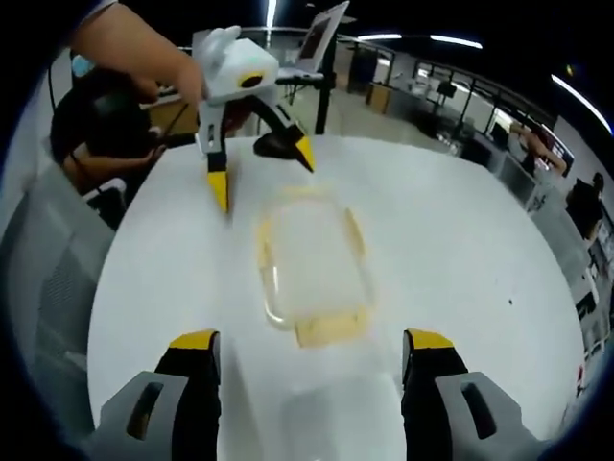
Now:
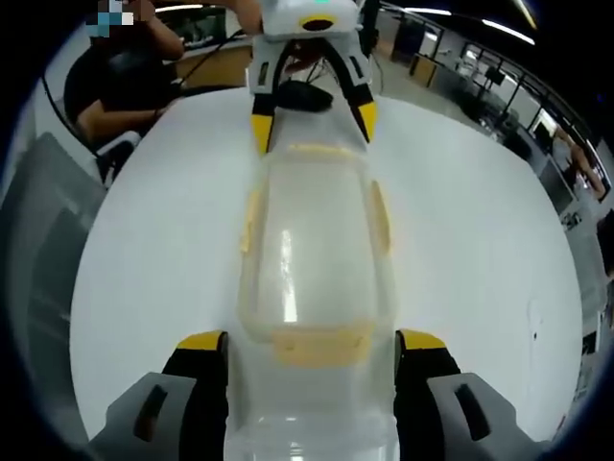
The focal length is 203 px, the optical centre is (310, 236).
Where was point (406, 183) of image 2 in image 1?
[369, 206]
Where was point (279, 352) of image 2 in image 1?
[300, 334]
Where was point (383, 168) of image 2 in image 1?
[350, 197]
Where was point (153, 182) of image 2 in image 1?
[165, 222]
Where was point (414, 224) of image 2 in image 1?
[380, 234]
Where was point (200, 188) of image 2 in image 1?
[212, 225]
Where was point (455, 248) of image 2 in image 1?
[415, 246]
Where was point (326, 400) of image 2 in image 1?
[343, 366]
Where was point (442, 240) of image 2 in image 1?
[404, 242]
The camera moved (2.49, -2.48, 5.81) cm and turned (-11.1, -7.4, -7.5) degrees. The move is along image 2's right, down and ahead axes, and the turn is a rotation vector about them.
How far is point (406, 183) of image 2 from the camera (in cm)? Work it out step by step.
In image 1: (369, 206)
Lens distortion: too large to triangulate
Depth ~ 20.6 cm
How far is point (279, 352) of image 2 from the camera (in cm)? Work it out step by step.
In image 1: (300, 334)
Lens distortion: too large to triangulate
Depth ~ 11.8 cm
